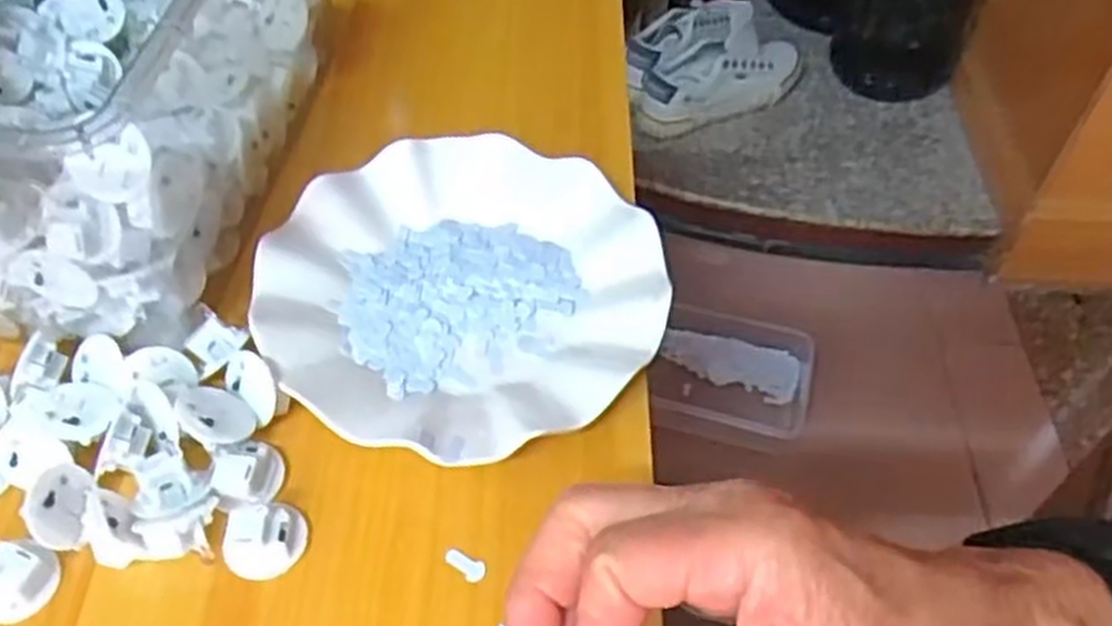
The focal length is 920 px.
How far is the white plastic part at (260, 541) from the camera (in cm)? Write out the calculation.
Edge pixels: (222, 540), (309, 540)
Actual size ≈ 3.4 cm
Size in pixels = 309 - 222 = 87 px
Depth = focal length * actual size / size in pixels = 920 * 3.4 / 87 = 36.0 cm
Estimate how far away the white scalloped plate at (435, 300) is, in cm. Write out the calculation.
Edge pixels: (251, 297), (673, 297)
Actual size ≈ 19.4 cm
Size in pixels = 673 - 251 = 422 px
Depth = focal length * actual size / size in pixels = 920 * 19.4 / 422 = 42.3 cm
